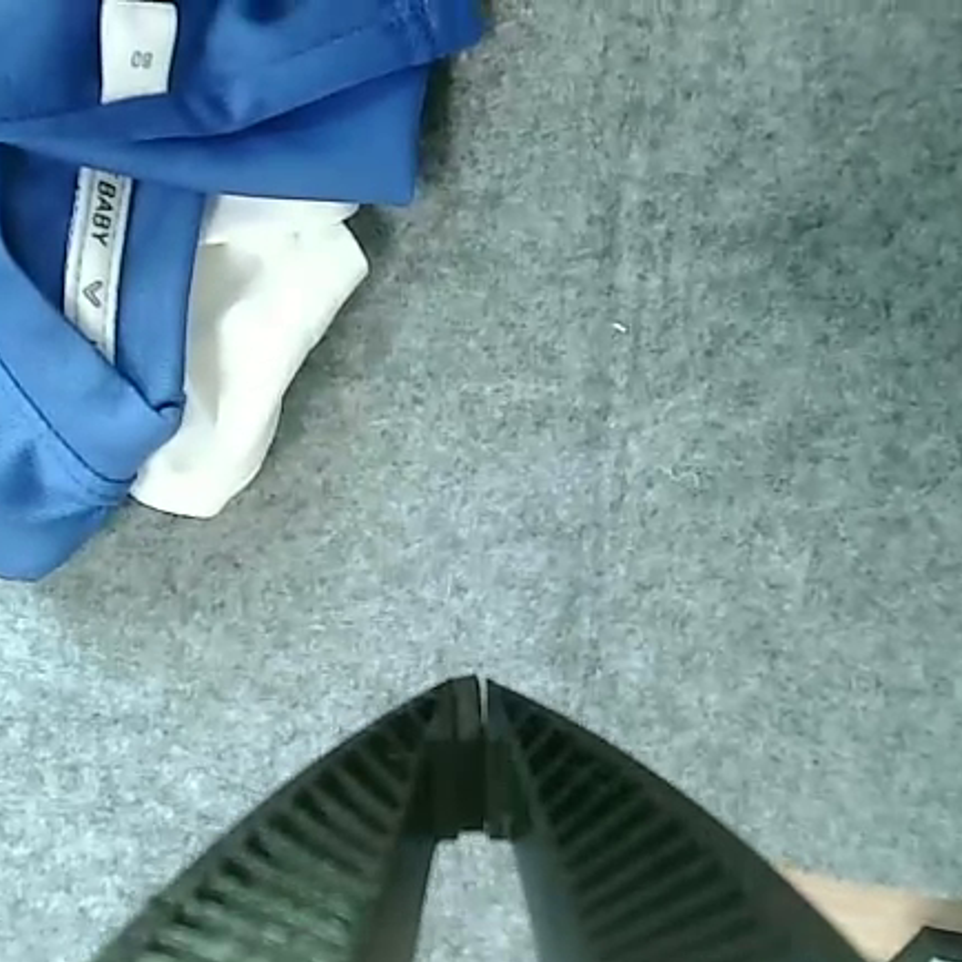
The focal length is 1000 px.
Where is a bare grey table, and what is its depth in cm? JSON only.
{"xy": [898, 333], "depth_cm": 22.4}
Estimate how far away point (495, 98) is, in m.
0.229
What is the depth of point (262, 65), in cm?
20.2
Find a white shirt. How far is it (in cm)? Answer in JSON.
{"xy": [258, 333], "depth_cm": 22.4}
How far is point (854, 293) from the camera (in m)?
0.224
